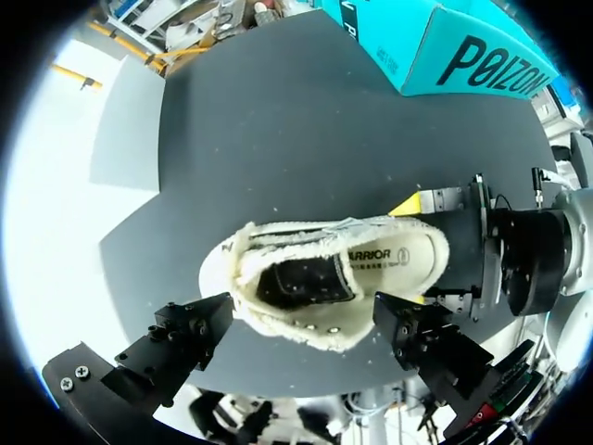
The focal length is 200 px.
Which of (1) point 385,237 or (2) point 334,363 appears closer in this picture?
(1) point 385,237

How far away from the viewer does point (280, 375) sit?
0.755ft

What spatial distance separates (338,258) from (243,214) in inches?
5.47

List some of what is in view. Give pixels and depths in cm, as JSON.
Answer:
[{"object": "shoe", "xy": [324, 279], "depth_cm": 14.7}]

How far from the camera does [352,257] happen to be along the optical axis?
185 mm

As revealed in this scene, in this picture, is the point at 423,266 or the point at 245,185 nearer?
the point at 423,266

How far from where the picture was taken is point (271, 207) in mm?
224

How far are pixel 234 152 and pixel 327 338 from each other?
9.20 inches

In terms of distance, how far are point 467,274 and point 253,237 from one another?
262 mm

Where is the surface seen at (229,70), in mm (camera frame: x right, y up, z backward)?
(-125, 267, -235)

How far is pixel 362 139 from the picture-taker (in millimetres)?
203

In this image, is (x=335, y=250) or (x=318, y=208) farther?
(x=318, y=208)

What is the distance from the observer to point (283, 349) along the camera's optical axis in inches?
8.95

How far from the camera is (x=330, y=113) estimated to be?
8.22 inches

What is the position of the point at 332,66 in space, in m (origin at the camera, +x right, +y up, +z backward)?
(0.042, 0.230, -0.205)

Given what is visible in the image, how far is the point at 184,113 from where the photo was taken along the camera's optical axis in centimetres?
25.1

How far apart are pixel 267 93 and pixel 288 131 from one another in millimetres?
77

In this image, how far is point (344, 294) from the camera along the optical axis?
5.71 inches
